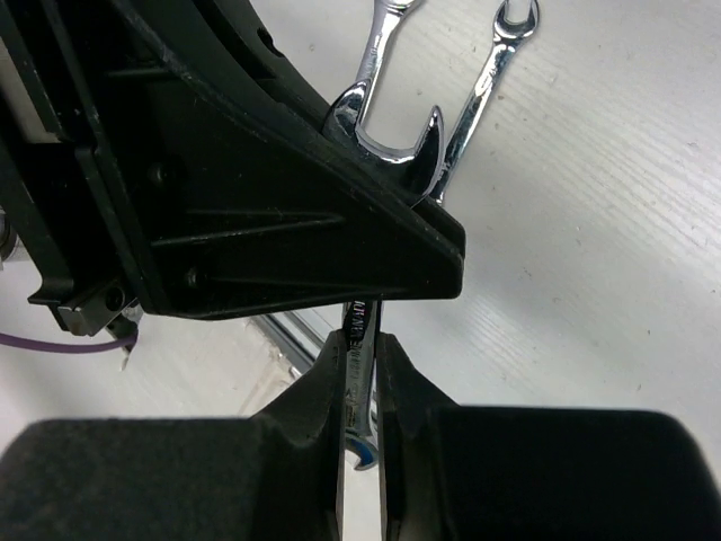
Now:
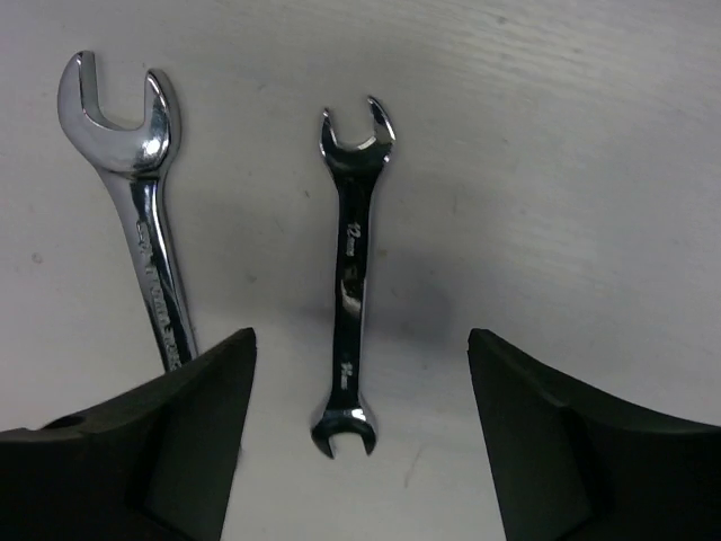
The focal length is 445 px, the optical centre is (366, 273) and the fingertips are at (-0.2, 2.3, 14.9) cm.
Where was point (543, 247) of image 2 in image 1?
[601, 123]
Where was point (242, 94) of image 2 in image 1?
out of view
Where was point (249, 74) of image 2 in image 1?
out of view
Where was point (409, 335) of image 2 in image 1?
[493, 161]
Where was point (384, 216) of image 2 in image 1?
[510, 75]
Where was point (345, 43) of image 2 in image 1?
out of view
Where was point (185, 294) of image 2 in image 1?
[380, 82]
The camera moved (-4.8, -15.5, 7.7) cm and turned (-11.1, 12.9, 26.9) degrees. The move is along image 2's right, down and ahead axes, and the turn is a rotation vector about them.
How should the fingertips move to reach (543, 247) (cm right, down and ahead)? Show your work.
In image 1: (601, 123)
Lens distortion: small
With the camera's turn undone = (601, 123) rotated by (11.1, -12.9, -26.9) degrees = (392, -37)
Parallax in y = -37 − 247 = -284 px
Pixels from centre = -37 − 273 = -310 px
Depth = (focal length × move down − pixels from centre × move ahead) ÷ parallax = (445 × (-15.5) − (-310) × 7.7) ÷ (-284) = (-6897.5 − (-2387)) ÷ (-284) = -4510.5 ÷ (-284) = 15.9 cm
Right of the camera = (x − centre x) × depth ÷ focal length = (543 − 366) × 15.9 ÷ 445 = 6.3 cm
Down from the camera = (y − centre y) × depth ÷ focal length = (247 − 273) × 15.9 ÷ 445 = -0.9 cm
From the fingertips = (right, down, depth) − fingertips = (6.3, -0.9, 15.9) − (-0.2, 2.3, 14.9) = (6.5, -3.2, 1.0) cm
Between the fingers? no
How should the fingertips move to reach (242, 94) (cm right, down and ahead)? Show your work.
In image 1: out of view, so can't triangulate
Depth by eye ≈ 14.2 cm
Right of the camera = (x − centre x) × depth ÷ focal length = (242 − 366) × 14.2 ÷ 445 = -4.0 cm
Down from the camera = (y − centre y) × depth ÷ focal length = (94 − 273) × 14.2 ÷ 445 = -5.7 cm
From the fingertips = (right, down, depth) − fingertips = (-4.0, -5.7, 14.2) − (-0.2, 2.3, 14.9) = (-3.8, -8.0, -0.7) cm
Between the fingers? no
